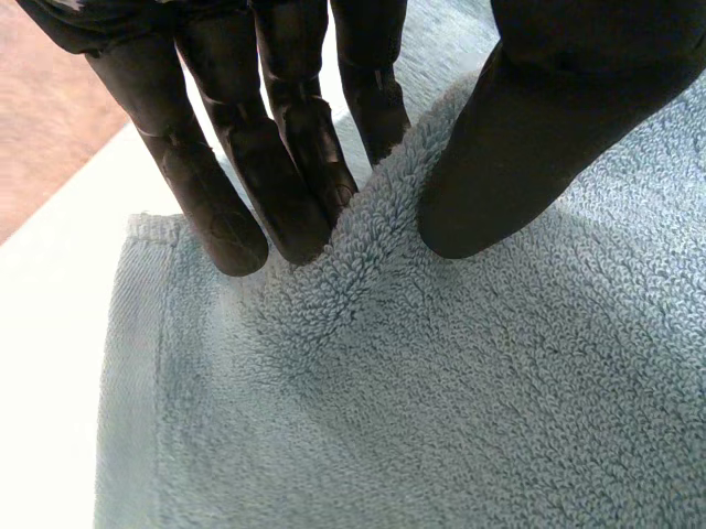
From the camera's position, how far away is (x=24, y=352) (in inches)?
13.73

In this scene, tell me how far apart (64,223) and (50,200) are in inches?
3.76

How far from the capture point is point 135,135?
512 millimetres

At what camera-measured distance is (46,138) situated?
0.504 meters

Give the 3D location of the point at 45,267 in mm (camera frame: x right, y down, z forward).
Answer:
(-305, -1, 425)

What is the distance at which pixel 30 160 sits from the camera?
0.504m

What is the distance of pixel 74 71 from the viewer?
1.614 ft

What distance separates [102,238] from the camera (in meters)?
0.402

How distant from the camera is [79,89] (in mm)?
502

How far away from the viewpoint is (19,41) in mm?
456

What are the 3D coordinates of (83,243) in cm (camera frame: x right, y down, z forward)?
(-26.1, -2.4, 41.5)

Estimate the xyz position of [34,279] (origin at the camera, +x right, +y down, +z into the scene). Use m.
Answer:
(-0.313, 0.011, 0.421)

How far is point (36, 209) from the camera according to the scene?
52.8 centimetres
